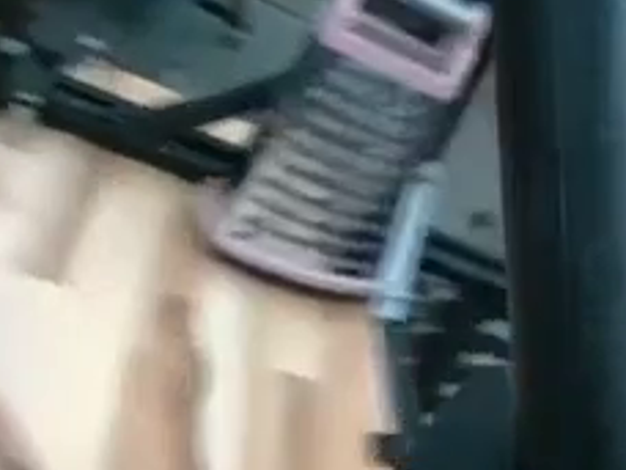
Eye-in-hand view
How much distance separates the camera from the black handle near (x=564, y=452)? Reply in plain English. Answer: Somewhere near 7.4 centimetres.
How much distance separates the camera from the surface at (x=350, y=402)? Reply in plain English. Answer: Somewhere near 65.3 centimetres.
How much distance separates the camera from the surface at (x=624, y=34)? Reply in plain English. Answer: Somewhere near 7.2 centimetres.
